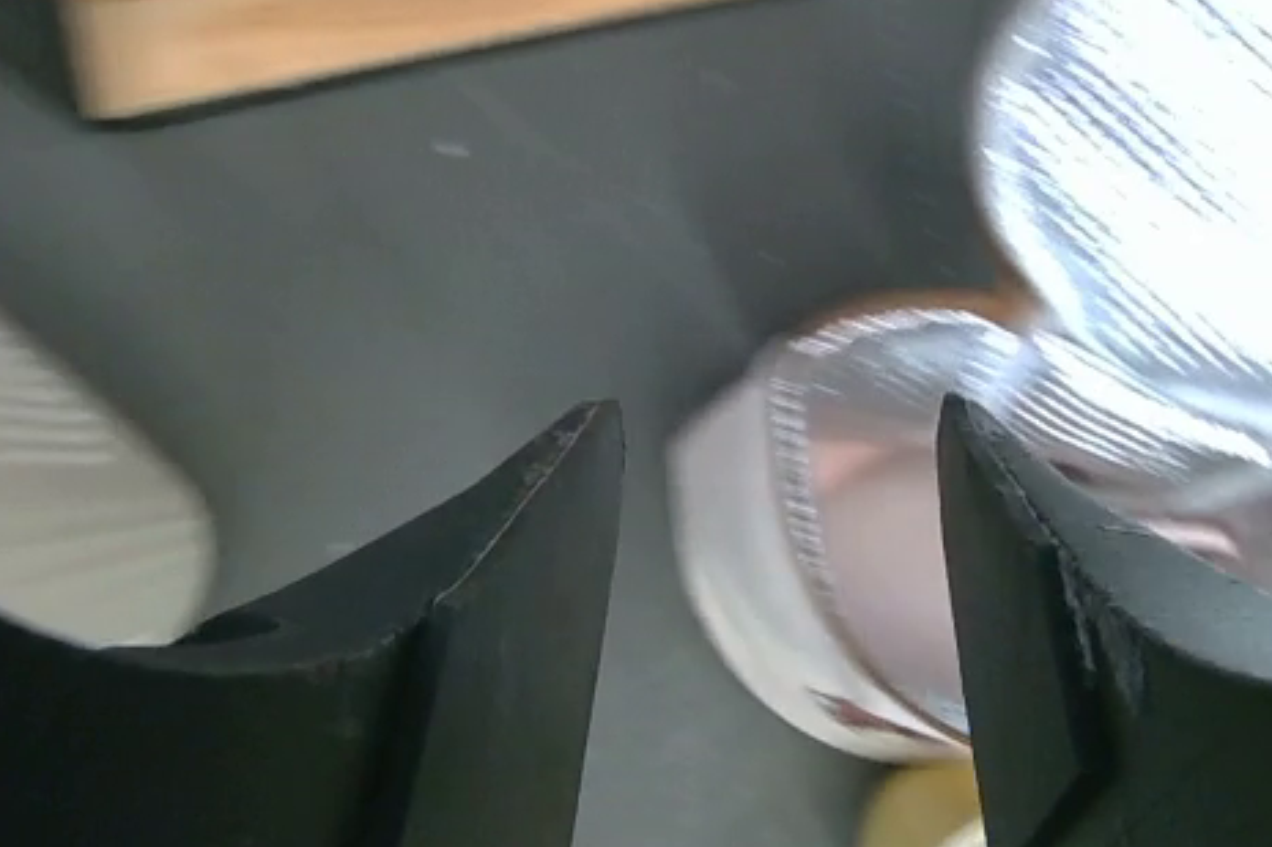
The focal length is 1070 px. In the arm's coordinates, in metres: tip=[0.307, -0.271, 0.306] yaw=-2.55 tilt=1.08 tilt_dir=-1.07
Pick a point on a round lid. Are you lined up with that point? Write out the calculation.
Round lid: pixel (1256, 193)
Where the gripper would land if lowered straight down: (665, 478)
Gap right in the picture ≈ 0.147 m
Gap up in the picture ≈ 0.072 m
Picture right, in the arm's axes = (cos(yaw), sin(yaw)) = (cos(-2.55), sin(-2.55)) = (-0.830, -0.558)
Picture up, in the arm's axes = (-sin(yaw), cos(yaw)) = (0.558, -0.830)
Move = gap right × picture right + gap up × picture up = 0.147 × (-0.830, -0.558) + 0.072 × (0.558, -0.830) = (-0.082, -0.142) m
Goal = tip + move = (0.307, -0.271) + (-0.082, -0.142) = (0.225, -0.413) m
Length of the move = √((-0.082)² + (-0.142)²) = 0.164 m
Lined up (within 0.02 m)? 0.164 ≥ 0.02, so no
